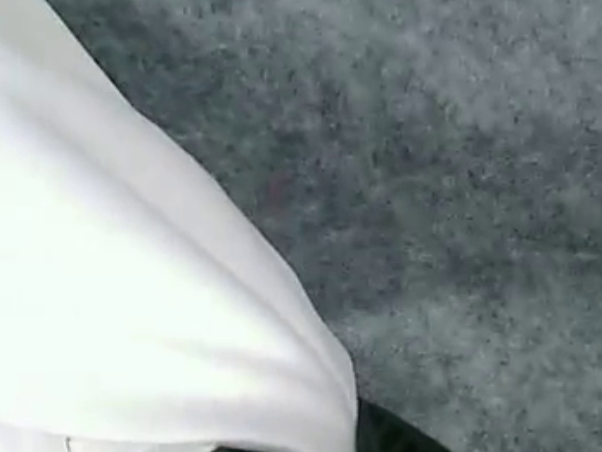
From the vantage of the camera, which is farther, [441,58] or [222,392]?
[441,58]

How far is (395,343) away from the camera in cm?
22.1

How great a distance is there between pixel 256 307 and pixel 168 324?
0.051ft

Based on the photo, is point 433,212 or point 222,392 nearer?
point 222,392

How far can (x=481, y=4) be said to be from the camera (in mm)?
200

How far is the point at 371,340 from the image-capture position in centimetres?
22.1

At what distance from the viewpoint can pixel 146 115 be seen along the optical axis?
210 millimetres

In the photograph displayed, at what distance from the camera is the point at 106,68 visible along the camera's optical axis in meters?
0.207

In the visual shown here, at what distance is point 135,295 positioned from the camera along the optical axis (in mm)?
139

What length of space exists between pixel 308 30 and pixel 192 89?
3.3cm

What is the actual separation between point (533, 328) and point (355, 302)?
52 mm

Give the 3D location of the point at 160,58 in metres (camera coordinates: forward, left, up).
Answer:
(0.206, 0.035, 0.042)

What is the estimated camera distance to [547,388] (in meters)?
0.222

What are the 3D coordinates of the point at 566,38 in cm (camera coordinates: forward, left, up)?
(20.1, -6.9, 4.9)

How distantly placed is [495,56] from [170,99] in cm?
8.4

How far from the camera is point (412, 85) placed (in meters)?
0.205

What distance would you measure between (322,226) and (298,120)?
29 millimetres

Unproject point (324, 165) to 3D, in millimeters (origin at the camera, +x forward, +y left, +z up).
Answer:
(210, -6, 16)

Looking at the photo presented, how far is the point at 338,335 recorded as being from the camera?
22.1 cm

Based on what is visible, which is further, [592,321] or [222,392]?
[592,321]
